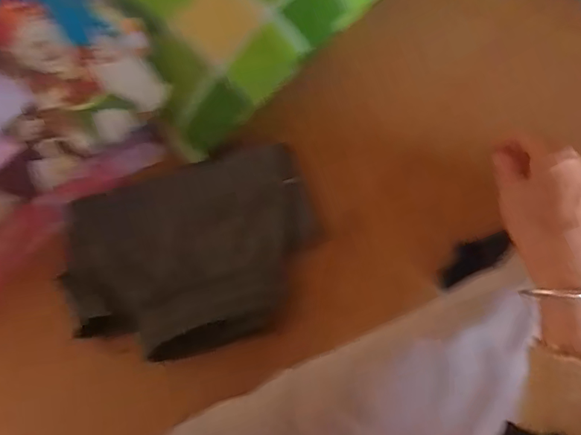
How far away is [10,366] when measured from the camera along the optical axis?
63.4cm

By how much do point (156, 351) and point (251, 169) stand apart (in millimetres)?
250

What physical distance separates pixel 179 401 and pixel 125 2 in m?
0.528

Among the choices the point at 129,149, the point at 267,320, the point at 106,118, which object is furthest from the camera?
the point at 129,149

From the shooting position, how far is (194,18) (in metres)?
0.674

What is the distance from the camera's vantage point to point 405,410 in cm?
37.0

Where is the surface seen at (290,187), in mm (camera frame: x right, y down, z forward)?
(3, -44, 655)

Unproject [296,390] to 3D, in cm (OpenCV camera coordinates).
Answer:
(0.9, 14.1, 40.0)

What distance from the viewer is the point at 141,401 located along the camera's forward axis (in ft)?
1.992

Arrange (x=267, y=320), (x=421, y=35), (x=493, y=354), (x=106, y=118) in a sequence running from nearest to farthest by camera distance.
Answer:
(x=493, y=354), (x=267, y=320), (x=106, y=118), (x=421, y=35)

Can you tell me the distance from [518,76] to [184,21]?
744mm

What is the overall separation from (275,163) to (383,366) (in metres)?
0.358

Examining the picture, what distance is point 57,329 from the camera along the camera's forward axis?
642 mm

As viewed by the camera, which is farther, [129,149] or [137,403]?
[129,149]

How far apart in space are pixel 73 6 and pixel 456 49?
2.348 ft

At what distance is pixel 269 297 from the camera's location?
0.589 metres

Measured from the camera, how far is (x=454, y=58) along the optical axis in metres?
0.943

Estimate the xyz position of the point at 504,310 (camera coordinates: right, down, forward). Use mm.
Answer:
(169, 73, 345)

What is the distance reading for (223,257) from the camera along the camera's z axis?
0.611 meters

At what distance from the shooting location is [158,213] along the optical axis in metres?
0.635

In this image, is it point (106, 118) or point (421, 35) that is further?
point (421, 35)

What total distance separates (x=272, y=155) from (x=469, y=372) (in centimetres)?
41.2

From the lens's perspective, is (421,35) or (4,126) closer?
(4,126)
